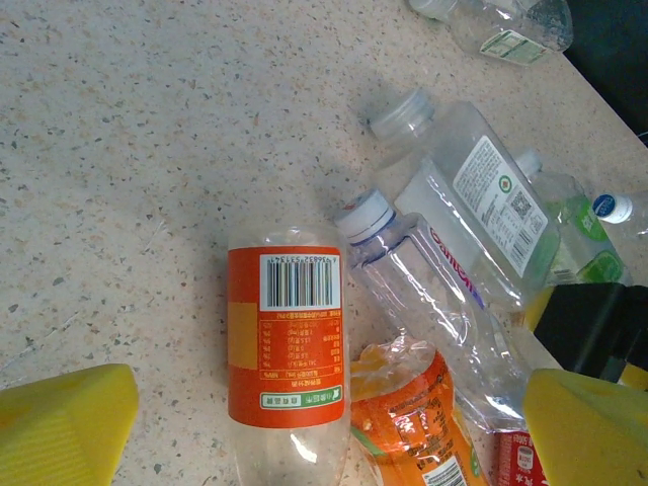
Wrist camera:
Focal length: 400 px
how far away is the crushed orange bottle located at [420, 419] from the camera in this shot
Report lengths in centimeters. Roughly is fine. Answer: 19
The orange label located at [286, 339] — depth? Report lengths in centimeters. Roughly is fine. Answer: 16
Need depth of point [416, 346] from the camera. Report lengths in centimeters. Roughly is fine. Answer: 22
Please tell me the depth of point [486, 355] as seen from the camera. Report lengths in centimeters. Roughly is fine. Answer: 24
Say the depth of point [15, 88]. Report lengths in centimeters. Roughly is fine. Answer: 18
From where this photo was taken, how far away is point [102, 73]? Report lengths in centimeters. Roughly is fine. Answer: 20
